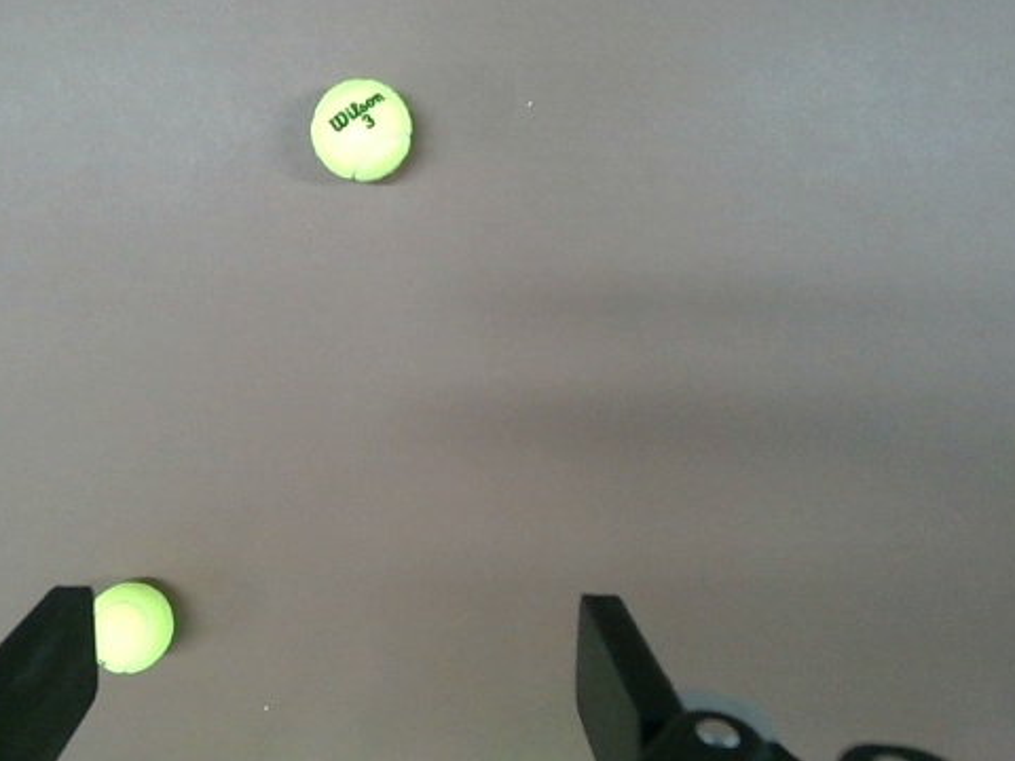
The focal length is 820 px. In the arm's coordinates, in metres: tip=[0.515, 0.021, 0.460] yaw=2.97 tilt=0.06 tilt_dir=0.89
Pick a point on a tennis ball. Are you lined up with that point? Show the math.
Tennis ball: pixel (362, 119)
Going straight down, the gripper lands at: (392, 328)
Gap right in the picture ~ -0.015 m
Gap up in the picture ~ 0.148 m
Picture right, in the arm's axes = (cos(yaw), sin(yaw)) = (cos(2.97), sin(2.97)) = (-0.985, 0.171)
Picture up, in the arm's axes = (-sin(yaw), cos(yaw)) = (-0.171, -0.985)
Move = gap right * picture right + gap up * picture up = -0.015 * (-0.985, 0.171) + 0.148 * (-0.171, -0.985) = (-0.011, -0.148) m
New position = tip + move = (0.515, 0.021) + (-0.011, -0.148) = (0.504, -0.127) m
Distance to move = sqrt((-0.011)**2 + (-0.148)**2) = 0.148 m
Lined up (within 0.02 m)? 0.148 >= 0.02, so no
